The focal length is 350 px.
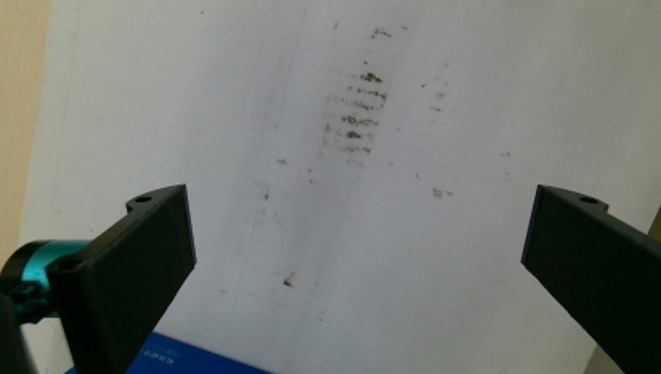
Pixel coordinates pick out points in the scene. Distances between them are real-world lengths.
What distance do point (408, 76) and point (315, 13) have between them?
0.282ft

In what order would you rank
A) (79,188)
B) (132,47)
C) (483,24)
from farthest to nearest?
(79,188) > (132,47) > (483,24)

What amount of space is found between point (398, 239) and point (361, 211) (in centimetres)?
3.8

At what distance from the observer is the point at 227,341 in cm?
30.9

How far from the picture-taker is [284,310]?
11.85 inches

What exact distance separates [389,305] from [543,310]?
0.125 m

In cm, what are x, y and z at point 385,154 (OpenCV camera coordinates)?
(4.4, -2.5, 27.6)

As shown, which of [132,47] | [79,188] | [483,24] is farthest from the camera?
[79,188]

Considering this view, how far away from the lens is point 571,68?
0.849 feet

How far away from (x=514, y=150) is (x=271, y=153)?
0.622ft

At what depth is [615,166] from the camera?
0.265m

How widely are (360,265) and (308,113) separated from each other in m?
0.132

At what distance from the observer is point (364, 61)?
26.9 cm

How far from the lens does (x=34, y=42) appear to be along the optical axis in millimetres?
300

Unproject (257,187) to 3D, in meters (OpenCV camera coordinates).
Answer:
(-0.061, 0.000, 0.288)

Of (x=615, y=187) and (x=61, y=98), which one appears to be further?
(x=61, y=98)

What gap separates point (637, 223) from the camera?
0.269 meters

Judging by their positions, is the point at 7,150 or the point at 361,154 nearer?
the point at 361,154

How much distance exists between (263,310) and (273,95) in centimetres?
18.3

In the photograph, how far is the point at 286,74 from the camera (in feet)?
0.900

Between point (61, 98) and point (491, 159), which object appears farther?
point (61, 98)

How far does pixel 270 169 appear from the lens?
28.5 centimetres

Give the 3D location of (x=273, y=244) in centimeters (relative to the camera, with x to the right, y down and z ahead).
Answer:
(-4.8, 4.9, 29.4)
